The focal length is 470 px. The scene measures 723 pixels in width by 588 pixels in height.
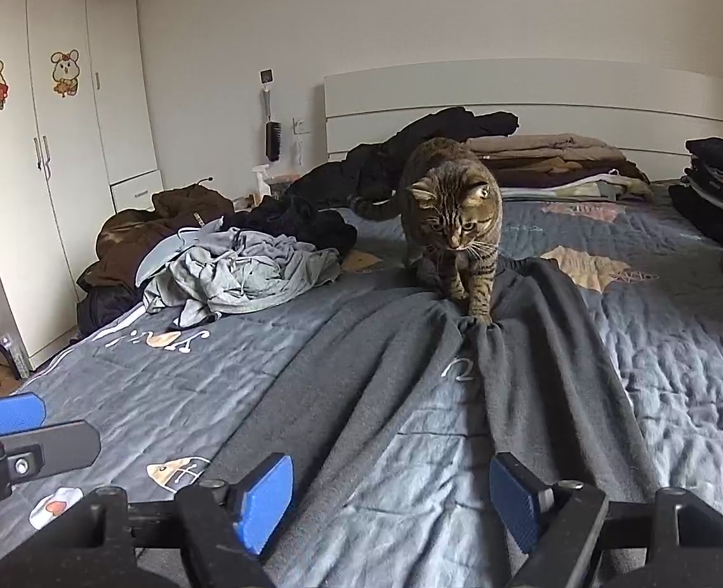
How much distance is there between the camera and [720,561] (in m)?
0.047

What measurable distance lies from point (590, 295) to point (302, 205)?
2.211ft

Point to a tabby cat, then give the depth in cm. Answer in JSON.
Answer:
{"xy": [454, 221], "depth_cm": 61.7}

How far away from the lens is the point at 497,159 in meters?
1.409

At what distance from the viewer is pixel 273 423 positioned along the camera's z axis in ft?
1.661

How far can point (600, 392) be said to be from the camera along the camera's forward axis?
18.90 inches

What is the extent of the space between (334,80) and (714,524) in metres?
2.099

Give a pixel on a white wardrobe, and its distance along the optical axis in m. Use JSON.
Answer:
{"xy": [60, 145], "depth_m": 1.845}

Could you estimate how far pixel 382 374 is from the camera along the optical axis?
1.822 ft

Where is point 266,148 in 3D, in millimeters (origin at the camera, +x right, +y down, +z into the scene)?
(-461, -709, 2186)

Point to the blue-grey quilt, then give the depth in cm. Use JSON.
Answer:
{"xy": [714, 405], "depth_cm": 41.3}

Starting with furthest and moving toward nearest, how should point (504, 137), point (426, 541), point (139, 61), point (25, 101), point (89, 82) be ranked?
1. point (139, 61)
2. point (89, 82)
3. point (25, 101)
4. point (504, 137)
5. point (426, 541)

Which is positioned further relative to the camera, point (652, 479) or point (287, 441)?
point (287, 441)

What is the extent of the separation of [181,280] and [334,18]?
158.1cm

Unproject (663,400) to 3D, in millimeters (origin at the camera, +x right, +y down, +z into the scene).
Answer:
(341, 113, 447)

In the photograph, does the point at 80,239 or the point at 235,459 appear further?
the point at 80,239

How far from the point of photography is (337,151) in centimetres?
200.0

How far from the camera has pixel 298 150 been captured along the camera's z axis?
2.162m

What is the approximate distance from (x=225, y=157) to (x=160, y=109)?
0.532 m

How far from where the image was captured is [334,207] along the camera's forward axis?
5.126 feet
